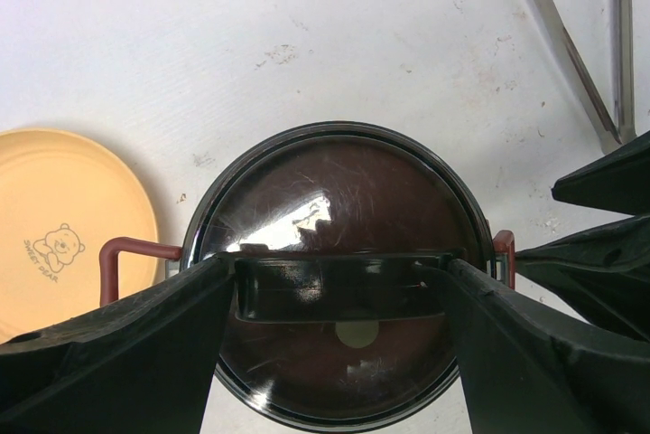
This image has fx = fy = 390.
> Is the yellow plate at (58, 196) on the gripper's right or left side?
Left.
